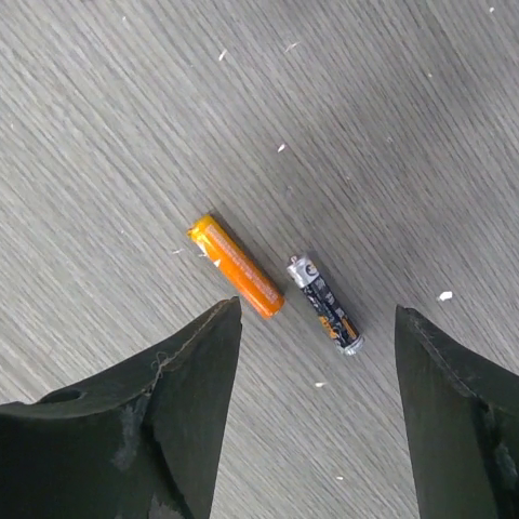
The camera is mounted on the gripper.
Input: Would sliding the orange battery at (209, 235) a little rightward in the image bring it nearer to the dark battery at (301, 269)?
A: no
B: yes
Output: B: yes
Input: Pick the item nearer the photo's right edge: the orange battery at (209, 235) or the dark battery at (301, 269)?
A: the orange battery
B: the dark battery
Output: B: the dark battery
